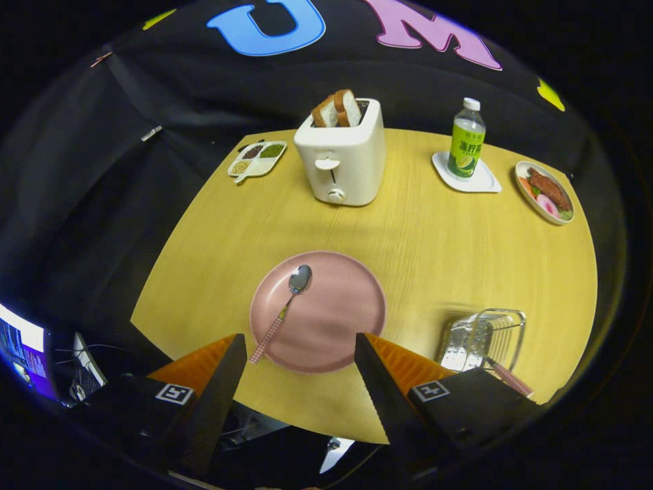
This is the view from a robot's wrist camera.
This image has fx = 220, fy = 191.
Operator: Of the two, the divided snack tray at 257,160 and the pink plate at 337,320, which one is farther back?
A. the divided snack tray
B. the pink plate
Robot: A
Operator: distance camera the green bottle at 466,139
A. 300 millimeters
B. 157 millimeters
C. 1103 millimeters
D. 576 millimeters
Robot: A
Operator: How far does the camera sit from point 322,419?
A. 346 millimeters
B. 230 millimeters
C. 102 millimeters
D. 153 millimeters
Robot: B
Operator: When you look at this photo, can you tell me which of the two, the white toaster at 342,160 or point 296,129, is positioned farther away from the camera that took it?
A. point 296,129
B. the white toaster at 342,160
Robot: A
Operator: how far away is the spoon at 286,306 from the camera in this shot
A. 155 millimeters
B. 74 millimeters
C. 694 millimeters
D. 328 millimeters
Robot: D
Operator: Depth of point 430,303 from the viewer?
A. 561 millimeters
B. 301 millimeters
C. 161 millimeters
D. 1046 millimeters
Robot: B
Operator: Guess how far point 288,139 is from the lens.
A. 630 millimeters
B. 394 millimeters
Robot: A
